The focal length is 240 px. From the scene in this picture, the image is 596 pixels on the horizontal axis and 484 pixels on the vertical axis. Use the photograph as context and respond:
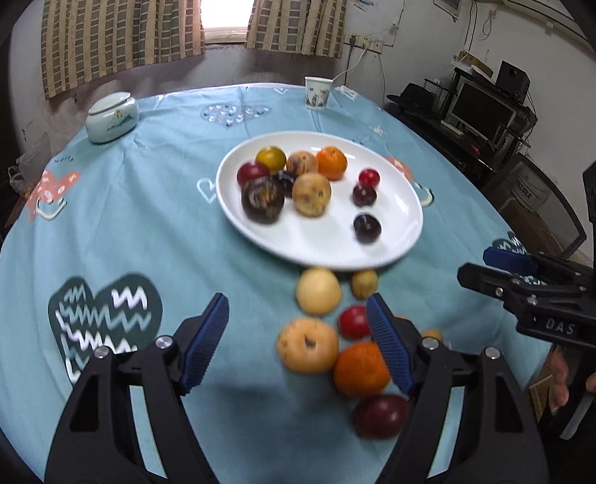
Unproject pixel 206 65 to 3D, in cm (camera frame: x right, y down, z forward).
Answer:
(-43.5, -83.1, 81.5)

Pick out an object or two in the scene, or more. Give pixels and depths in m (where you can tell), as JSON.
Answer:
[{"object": "orange", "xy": [332, 162], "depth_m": 0.295}, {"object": "monitor", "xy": [482, 109]}, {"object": "tan round fruit", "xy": [312, 193], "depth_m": 0.242}, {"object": "paper cup", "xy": [318, 92], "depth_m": 0.492}, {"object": "lidded ceramic jar", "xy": [111, 116], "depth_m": 0.311}, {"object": "dark mangosteen", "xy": [263, 200], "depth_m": 0.231}]

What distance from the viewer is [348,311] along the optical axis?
180 mm

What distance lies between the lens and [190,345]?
7.4 cm

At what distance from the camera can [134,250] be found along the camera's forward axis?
0.677 feet

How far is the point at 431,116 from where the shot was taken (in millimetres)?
993

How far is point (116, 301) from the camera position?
0.167 meters

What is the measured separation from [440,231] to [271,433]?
31.6cm

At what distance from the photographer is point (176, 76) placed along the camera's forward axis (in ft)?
2.622

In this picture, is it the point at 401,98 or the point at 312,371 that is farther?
the point at 401,98

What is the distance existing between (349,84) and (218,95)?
0.910 m

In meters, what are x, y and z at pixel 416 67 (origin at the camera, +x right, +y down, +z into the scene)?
(0.758, -1.097, 1.037)

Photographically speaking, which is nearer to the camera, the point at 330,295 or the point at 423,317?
the point at 330,295

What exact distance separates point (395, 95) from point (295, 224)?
4.410ft

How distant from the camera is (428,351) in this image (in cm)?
6.8

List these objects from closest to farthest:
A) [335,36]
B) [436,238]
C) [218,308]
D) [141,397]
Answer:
[218,308]
[141,397]
[436,238]
[335,36]

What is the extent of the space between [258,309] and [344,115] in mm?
514

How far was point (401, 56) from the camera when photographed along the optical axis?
0.986 m
